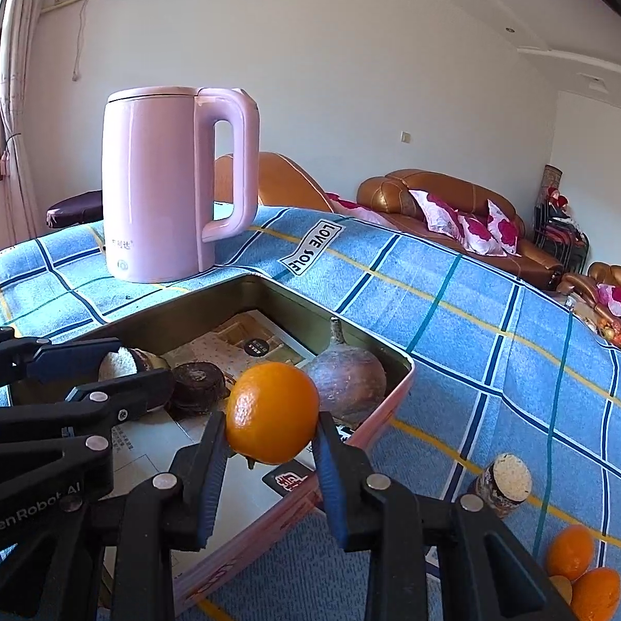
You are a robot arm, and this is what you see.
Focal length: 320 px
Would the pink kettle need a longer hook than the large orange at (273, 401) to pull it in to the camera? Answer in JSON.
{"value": "yes"}
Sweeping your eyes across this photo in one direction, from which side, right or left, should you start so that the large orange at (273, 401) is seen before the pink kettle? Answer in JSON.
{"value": "right"}
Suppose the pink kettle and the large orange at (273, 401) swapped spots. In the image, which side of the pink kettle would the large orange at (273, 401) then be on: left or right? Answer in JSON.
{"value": "left"}
